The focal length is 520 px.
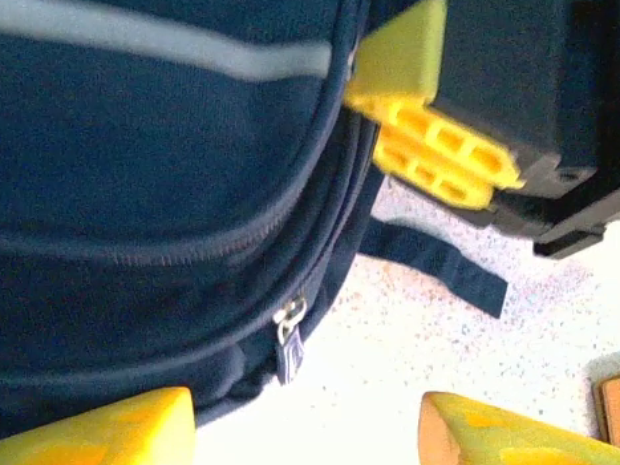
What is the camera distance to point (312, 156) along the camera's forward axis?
0.456 feet

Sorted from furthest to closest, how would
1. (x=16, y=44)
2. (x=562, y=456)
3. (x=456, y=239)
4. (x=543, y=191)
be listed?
1. (x=456, y=239)
2. (x=543, y=191)
3. (x=16, y=44)
4. (x=562, y=456)

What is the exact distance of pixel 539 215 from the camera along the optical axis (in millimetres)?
166

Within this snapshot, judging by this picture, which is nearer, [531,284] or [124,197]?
[124,197]

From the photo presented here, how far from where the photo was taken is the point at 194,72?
0.450ft

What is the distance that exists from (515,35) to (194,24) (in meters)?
0.087

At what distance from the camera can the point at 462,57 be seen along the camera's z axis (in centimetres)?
13.9

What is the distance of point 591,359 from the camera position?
0.352 metres

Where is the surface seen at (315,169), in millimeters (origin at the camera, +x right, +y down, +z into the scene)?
(2, -19, 157)

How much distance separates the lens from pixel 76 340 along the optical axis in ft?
0.415

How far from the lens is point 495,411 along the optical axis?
0.269 ft

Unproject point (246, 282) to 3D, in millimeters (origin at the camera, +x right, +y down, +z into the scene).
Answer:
(-18, 14, 142)

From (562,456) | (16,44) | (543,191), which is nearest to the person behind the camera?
(562,456)

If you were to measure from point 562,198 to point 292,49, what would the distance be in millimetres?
92

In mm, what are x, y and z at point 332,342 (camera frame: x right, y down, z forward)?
(12, 57, 270)

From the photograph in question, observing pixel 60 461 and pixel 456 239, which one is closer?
pixel 60 461

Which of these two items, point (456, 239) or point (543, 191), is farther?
point (456, 239)

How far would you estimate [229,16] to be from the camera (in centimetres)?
14.3

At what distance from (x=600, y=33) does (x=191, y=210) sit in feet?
0.416

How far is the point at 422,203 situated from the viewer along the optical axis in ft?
1.006

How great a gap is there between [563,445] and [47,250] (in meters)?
0.111

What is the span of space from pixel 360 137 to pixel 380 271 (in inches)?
5.49

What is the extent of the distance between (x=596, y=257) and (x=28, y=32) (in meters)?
0.372
